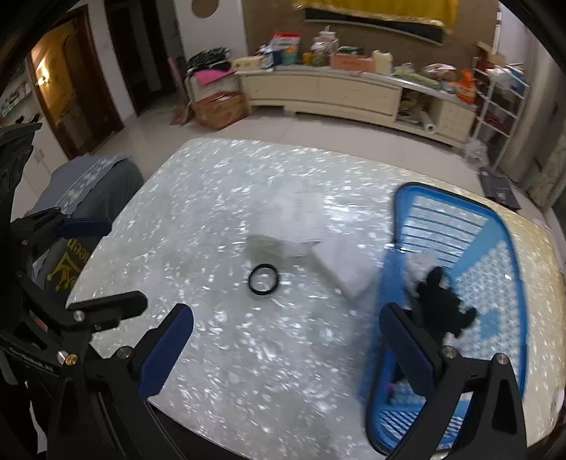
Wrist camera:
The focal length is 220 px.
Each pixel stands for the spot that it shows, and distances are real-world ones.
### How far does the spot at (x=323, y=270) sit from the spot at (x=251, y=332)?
135 millimetres

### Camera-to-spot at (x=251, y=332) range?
264 millimetres

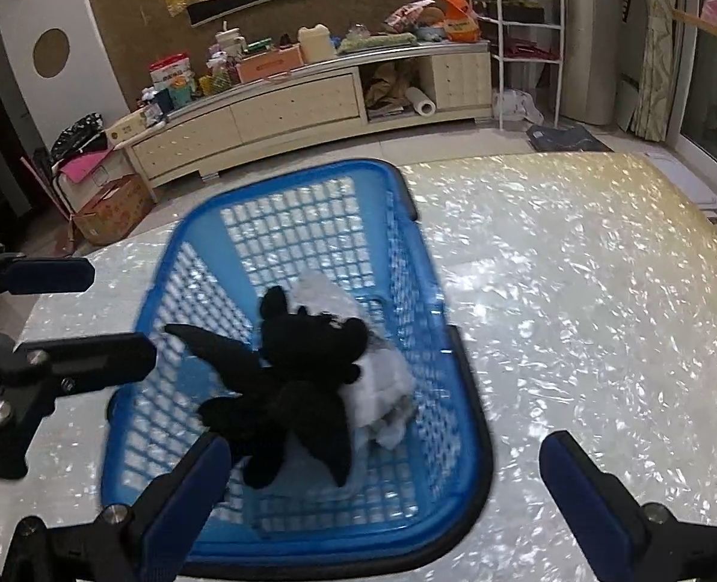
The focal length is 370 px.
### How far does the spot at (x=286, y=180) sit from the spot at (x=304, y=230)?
50 millimetres

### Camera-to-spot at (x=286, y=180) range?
282 millimetres

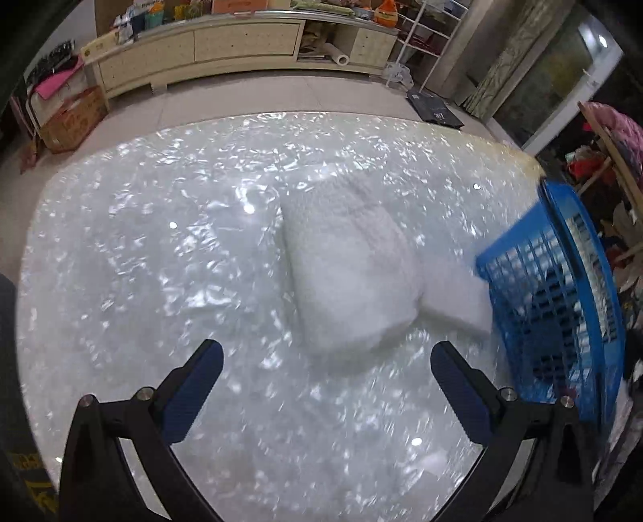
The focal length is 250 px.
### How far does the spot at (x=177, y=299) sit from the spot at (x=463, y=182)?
390 millimetres

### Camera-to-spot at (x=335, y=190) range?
190 millimetres

